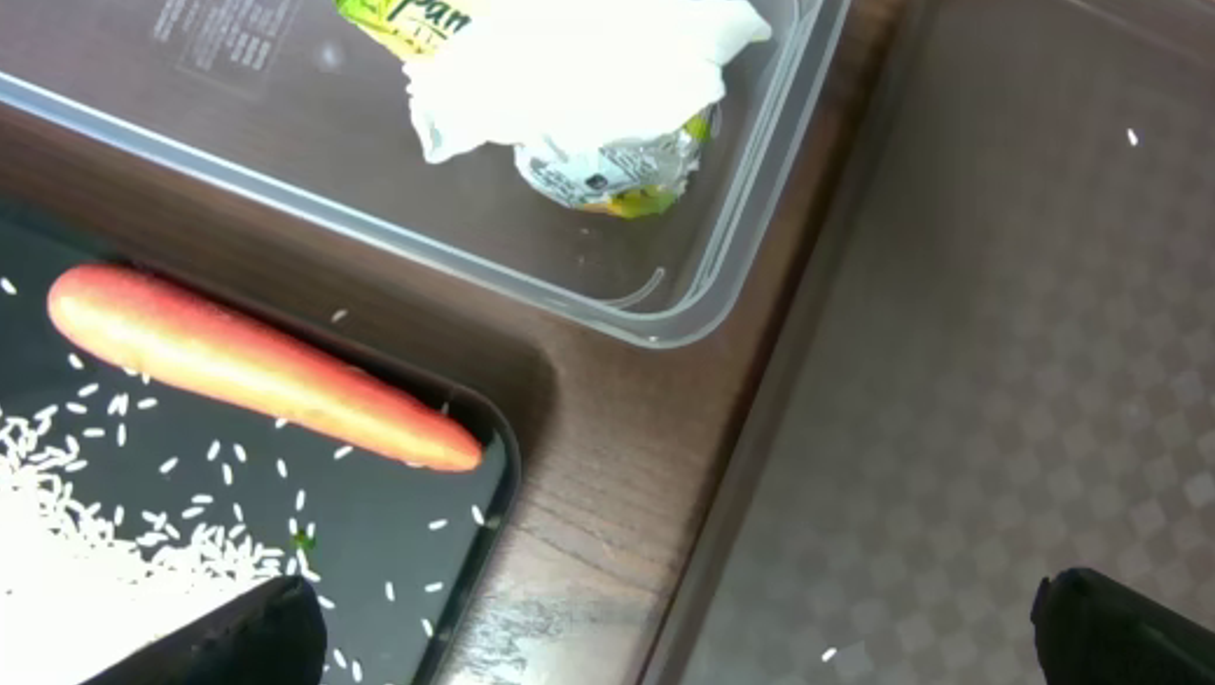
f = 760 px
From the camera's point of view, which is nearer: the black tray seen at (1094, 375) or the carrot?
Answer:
The carrot.
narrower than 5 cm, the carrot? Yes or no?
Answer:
Yes.
